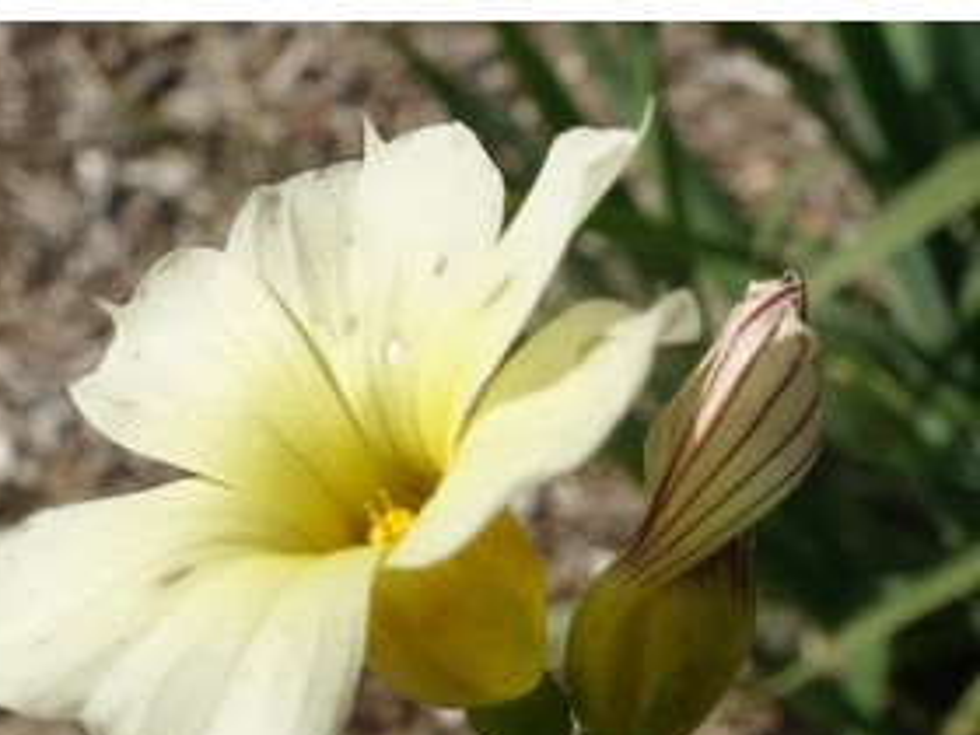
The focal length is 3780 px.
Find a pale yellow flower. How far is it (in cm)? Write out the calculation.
Pixel: (313, 470)
Endpoints: (89, 729), (628, 134)
Size in pixels = √((628 - 89)² + (729 - 134)²) = 803 px
True size ≈ 3.4 cm
Distance from the camera = focal length × true size / size in pixels = 3780 × 3.4 / 803 = 16.0 cm
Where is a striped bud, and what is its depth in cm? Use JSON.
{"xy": [701, 530], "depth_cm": 15.8}
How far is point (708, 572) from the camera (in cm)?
16.0
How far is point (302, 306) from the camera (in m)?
0.166
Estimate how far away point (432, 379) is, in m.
0.160
